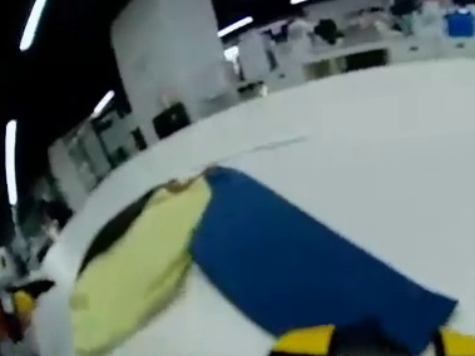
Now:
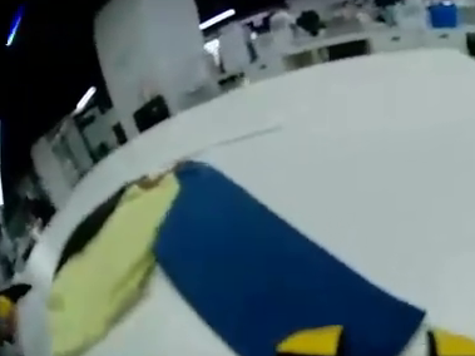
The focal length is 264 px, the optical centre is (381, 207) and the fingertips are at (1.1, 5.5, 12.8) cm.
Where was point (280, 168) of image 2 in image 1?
[312, 174]
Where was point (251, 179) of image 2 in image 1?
[283, 184]
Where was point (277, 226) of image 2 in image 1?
[315, 227]
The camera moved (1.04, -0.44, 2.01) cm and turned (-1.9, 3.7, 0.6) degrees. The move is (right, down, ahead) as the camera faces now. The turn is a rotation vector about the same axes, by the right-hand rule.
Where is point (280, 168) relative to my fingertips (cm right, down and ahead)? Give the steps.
In image 1: (312, 174)
Lens distortion: too large to triangulate
Depth: about 29.7 cm
Right of the camera: about -12.1 cm
Down from the camera: about -4.7 cm
From the fingertips = (right, down, depth) - fingertips = (-12.1, -4.7, 29.7) - (1.1, 5.5, 12.8) = (-13.2, -10.2, 16.9) cm
Is that point where the fingertips would close? no
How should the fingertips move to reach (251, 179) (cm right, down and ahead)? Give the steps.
In image 1: (283, 184)
Lens distortion: too large to triangulate
Depth: about 28.8 cm
Right of the camera: about -15.6 cm
Down from the camera: about -3.3 cm
From the fingertips = (right, down, depth) - fingertips = (-15.6, -3.3, 28.8) - (1.1, 5.5, 12.8) = (-16.7, -8.8, 16.0) cm
Is that point where the fingertips would close? no
